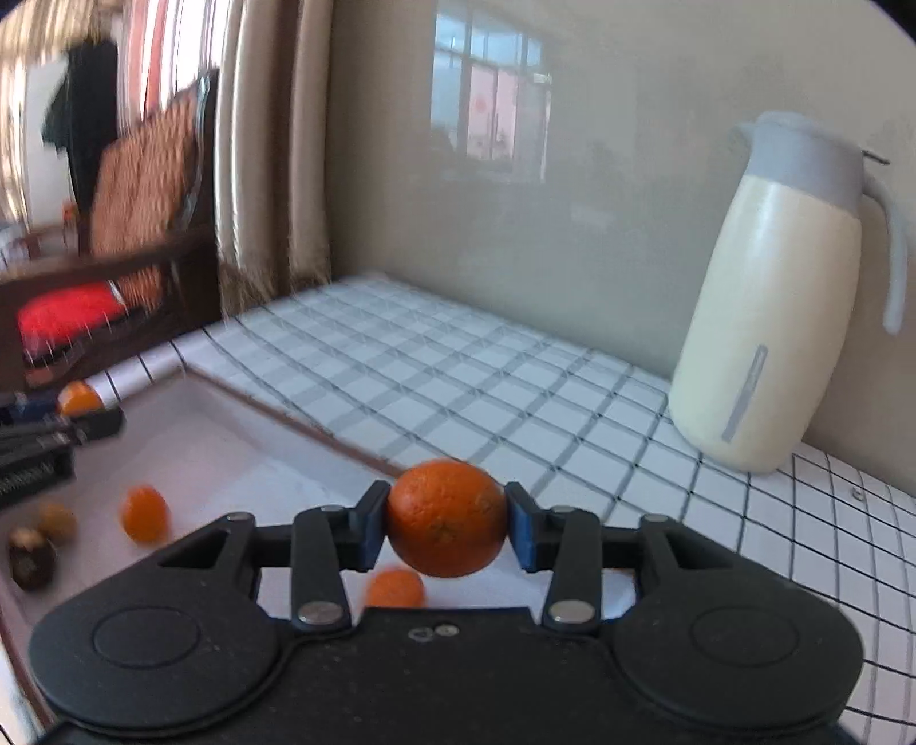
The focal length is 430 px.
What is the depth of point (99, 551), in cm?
17.7
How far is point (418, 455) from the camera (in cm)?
28.7
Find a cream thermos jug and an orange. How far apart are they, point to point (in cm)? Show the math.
Cream thermos jug: pixel (771, 316), depth ≈ 22.6 cm
Orange: pixel (446, 510), depth ≈ 11.7 cm
Difference in the image plane ≈ 23.5 cm
Depth difference = 22.6 - 11.7 = 10.9 cm
Straight-line distance = √(difference in the image plane² + depth difference²) = √(23.5² + 10.9²) = 25.9 cm
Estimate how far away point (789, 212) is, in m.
0.20
